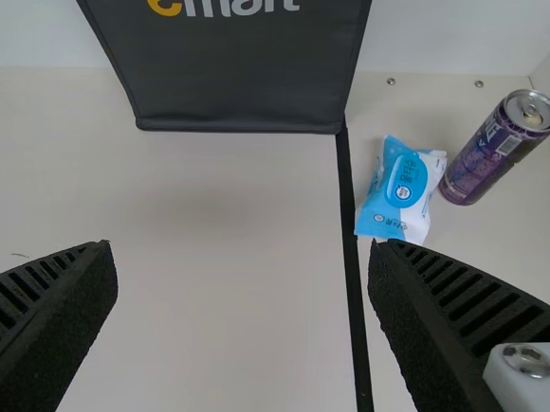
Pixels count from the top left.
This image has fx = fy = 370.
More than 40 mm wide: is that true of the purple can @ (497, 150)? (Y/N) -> Y
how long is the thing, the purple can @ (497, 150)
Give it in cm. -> about 15.9 cm
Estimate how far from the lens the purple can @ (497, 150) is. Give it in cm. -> about 39.1 cm
